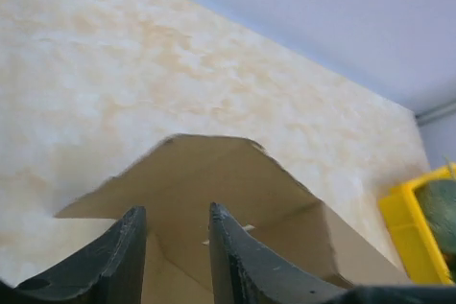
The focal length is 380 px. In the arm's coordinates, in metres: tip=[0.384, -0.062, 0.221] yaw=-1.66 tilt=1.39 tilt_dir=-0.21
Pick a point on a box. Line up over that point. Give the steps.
Box: pixel (191, 172)
Spot straight below the gripper: (41, 286)
Error right in the image ≈ 0.053 m
Error up in the image ≈ 0.059 m
Image right, in the arm's axes = (cos(yaw), sin(yaw)) = (cos(-1.66), sin(-1.66)) = (-0.089, -0.996)
Image up, in the arm's axes = (-sin(yaw), cos(yaw)) = (0.996, -0.089)
Move = error right × image right + error up × image up = 0.053 × (-0.089, -0.996) + 0.059 × (0.996, -0.089) = (0.054, -0.058) m
Target = tip + move = (0.384, -0.062) + (0.054, -0.058) = (0.438, -0.120) m
Distance to move = √(0.054² + (-0.058)²) = 0.079 m
Lined up before moving (within 0.02 m)? 0.079 ≥ 0.02, so no
